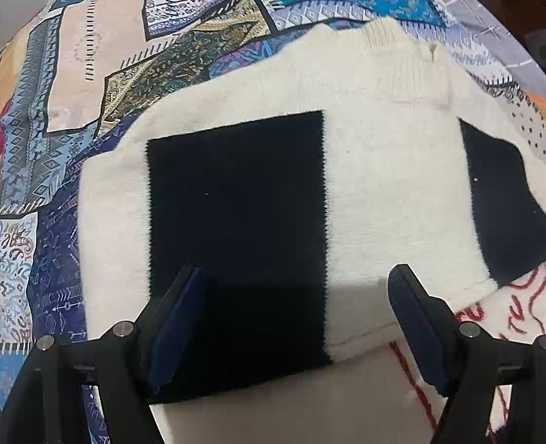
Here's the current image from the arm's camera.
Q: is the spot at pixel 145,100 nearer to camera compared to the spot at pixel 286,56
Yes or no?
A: no
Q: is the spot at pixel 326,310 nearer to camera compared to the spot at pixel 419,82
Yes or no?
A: yes
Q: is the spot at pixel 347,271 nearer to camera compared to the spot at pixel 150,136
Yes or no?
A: yes
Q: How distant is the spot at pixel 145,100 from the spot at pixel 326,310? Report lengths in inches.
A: That's roughly 10.1 in.
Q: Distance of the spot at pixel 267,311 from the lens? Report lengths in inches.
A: The camera is 5.3 in from the spot at pixel 267,311.
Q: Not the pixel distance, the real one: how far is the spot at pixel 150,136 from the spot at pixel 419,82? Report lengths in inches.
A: Best guess: 7.3 in.
